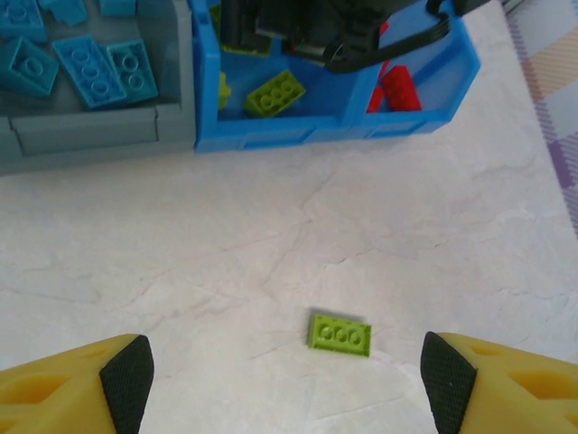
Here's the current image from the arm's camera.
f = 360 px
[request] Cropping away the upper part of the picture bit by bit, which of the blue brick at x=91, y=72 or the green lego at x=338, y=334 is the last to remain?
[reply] The green lego.
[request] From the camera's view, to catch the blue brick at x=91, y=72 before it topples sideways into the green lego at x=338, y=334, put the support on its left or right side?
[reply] Right.
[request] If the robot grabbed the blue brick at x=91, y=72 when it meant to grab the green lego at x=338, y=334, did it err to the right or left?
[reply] Left.
